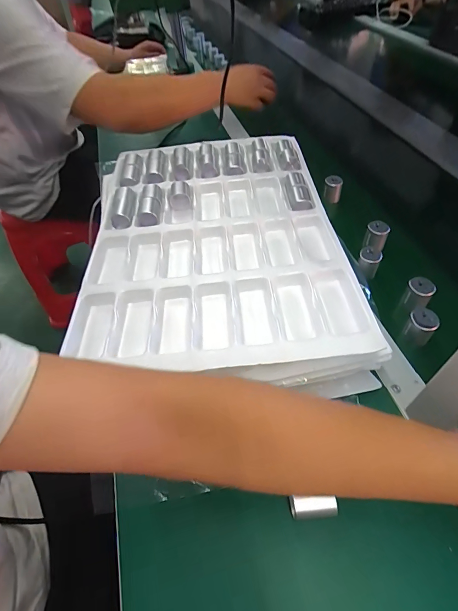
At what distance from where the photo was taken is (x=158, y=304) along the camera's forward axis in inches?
15.30

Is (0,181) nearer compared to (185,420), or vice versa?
(185,420)

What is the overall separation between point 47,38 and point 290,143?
1.538ft

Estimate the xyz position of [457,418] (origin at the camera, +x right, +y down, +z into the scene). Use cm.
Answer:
(18.4, 9.1, 27.0)

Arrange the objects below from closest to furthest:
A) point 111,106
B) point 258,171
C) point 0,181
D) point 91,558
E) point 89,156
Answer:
point 91,558, point 258,171, point 111,106, point 0,181, point 89,156

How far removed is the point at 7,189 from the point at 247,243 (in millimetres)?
739

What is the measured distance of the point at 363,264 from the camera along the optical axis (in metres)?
0.47

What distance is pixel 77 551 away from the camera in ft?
1.34

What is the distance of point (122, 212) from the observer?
46.9 cm

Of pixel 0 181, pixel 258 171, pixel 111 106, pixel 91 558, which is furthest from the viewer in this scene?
pixel 0 181

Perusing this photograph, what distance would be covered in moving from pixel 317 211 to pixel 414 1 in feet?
4.37

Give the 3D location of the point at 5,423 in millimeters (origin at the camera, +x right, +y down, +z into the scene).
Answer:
(-109, 58, 164)

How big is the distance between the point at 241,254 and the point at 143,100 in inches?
15.07

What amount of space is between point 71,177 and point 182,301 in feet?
2.83

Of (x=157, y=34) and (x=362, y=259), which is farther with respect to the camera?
(x=157, y=34)

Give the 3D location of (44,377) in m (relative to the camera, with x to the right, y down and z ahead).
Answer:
(-0.100, 0.039, 0.182)

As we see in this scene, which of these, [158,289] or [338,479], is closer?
[338,479]

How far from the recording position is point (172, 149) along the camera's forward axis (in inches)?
22.88

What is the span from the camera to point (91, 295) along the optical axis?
39.0 cm

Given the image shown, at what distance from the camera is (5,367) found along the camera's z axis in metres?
0.18

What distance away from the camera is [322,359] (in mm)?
316

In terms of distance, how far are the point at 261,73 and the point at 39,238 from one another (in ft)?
2.70

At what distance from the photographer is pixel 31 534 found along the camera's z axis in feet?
1.24
